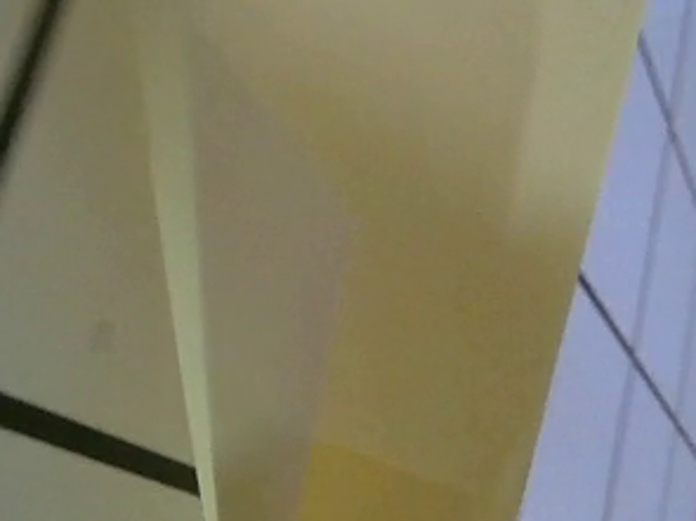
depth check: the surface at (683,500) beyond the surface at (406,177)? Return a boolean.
True
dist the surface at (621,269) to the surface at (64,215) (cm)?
Measured in 3D, the distance from the surface at (621,269) to the surface at (64,215) is 27.0 cm.
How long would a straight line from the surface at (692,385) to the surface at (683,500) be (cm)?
The distance from the surface at (692,385) to the surface at (683,500) is 5.8 cm.
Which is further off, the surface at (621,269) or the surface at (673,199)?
Checking the surface at (621,269) against the surface at (673,199), the farther from the camera turns out to be the surface at (673,199).
